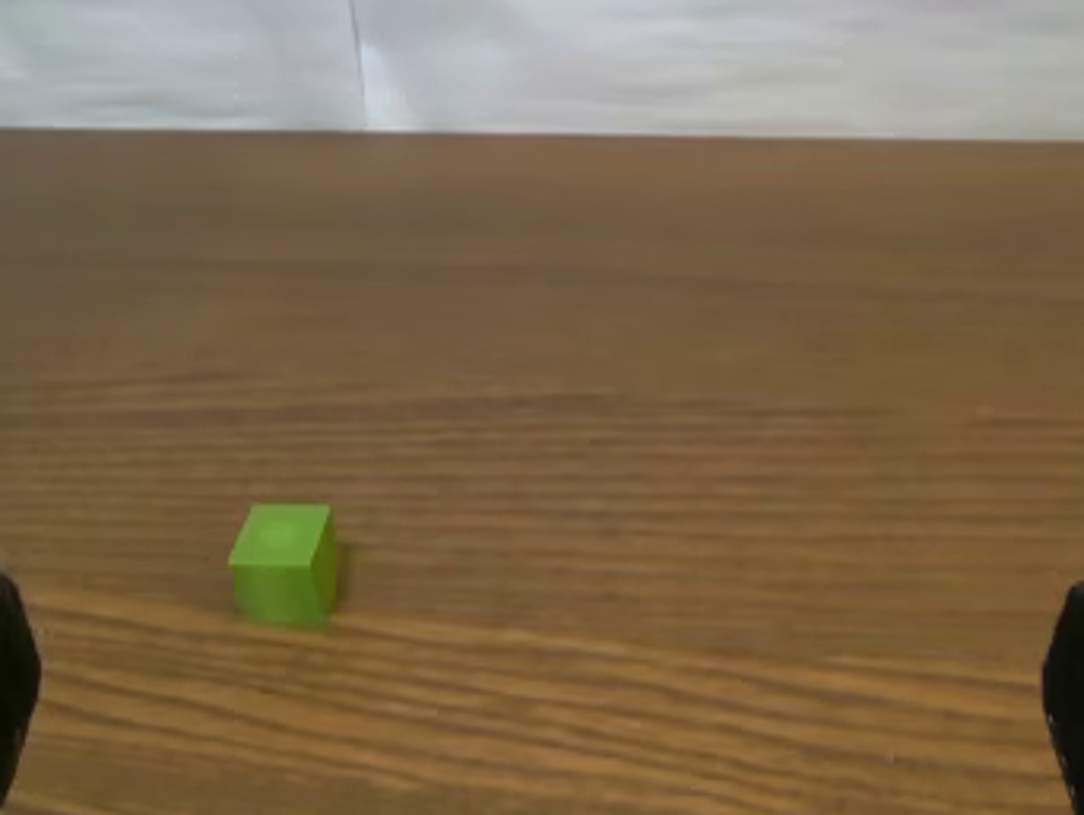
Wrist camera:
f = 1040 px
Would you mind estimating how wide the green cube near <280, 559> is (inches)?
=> I'd say 1.3 in.
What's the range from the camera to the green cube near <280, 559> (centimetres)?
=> Roughly 32.1 cm from the viewpoint.
